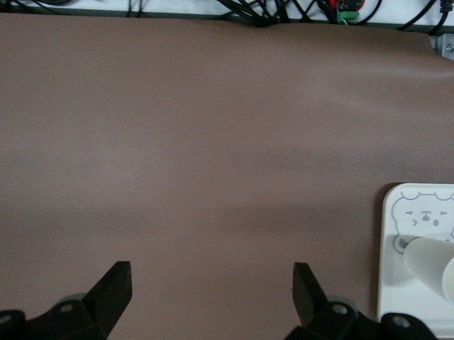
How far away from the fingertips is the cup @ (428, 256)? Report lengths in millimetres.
321 mm
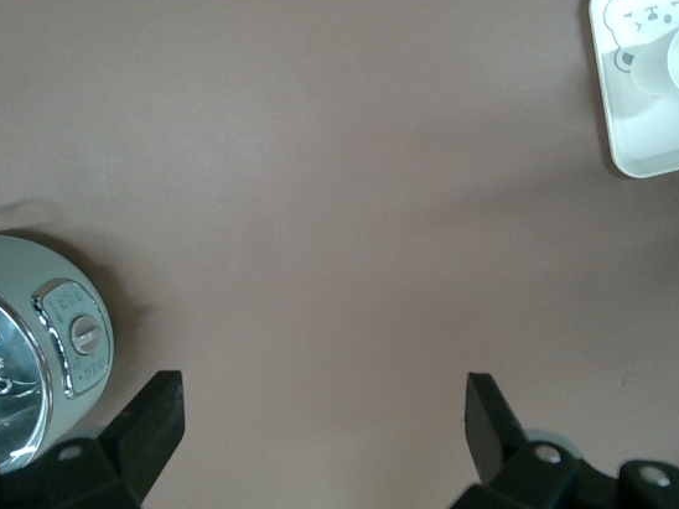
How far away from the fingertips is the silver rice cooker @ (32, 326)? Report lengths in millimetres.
407 mm
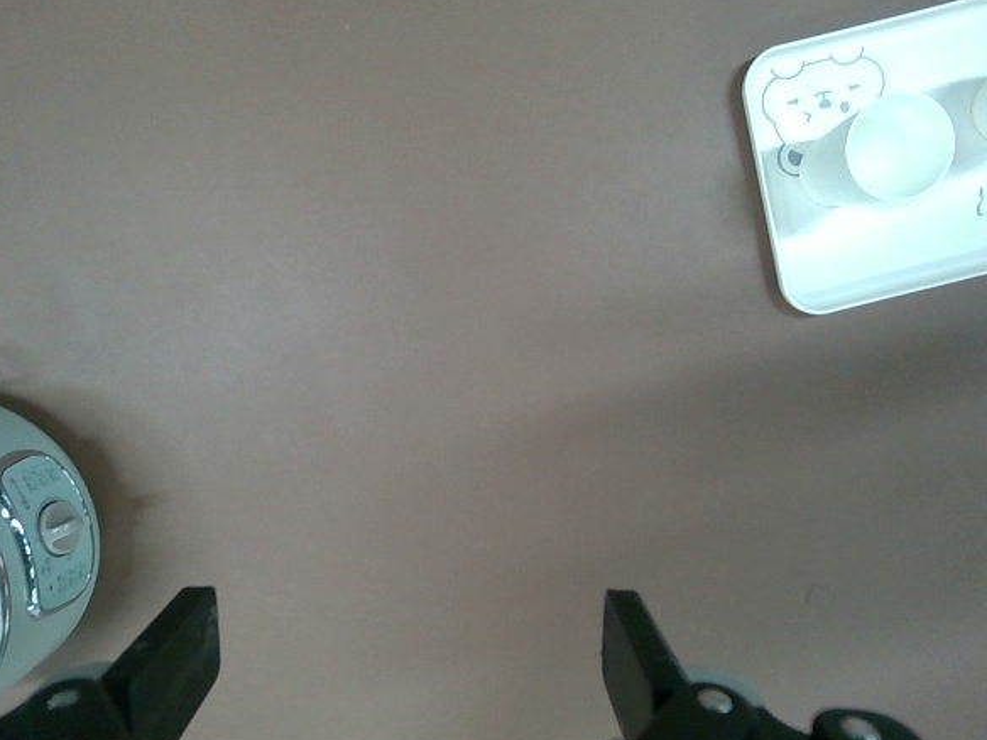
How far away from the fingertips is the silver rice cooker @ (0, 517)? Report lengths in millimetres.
407 mm
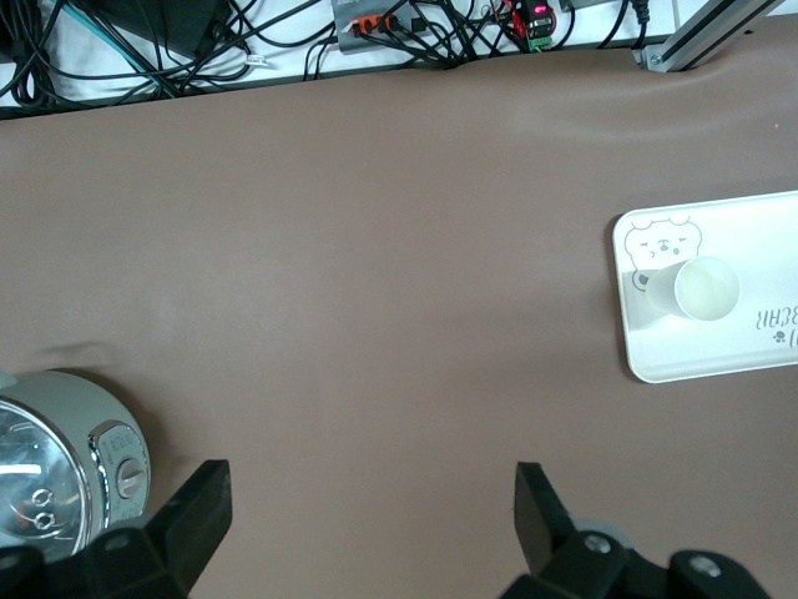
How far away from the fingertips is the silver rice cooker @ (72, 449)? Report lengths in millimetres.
443 mm
